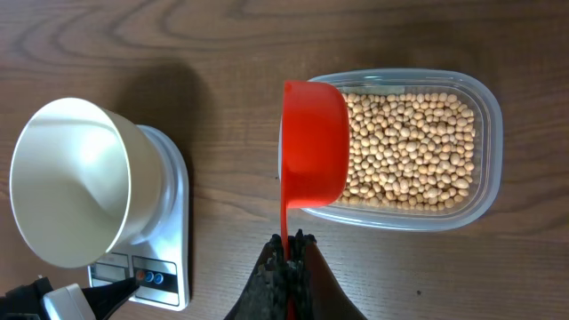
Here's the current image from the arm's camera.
> distance from camera to pixel (360,279)? Reply in plain English.
It's roughly 290 millimetres from the lens.
> From the camera's viewpoint, is pixel (55,125) closer in than pixel (469,166)? Write 1 for yes and 0 for no.
0
> Depth order question: does pixel (405,141) come after pixel (81,238) going away from the camera? Write 1 for yes and 0 for no.
0
> Estimate the distance between the camera and pixel (109,300). Reply in plain English.
Close to 305 millimetres.
> Checking: how far is pixel (20,155) from my camera right now? Reply in plain English.
About 306 millimetres from the camera.
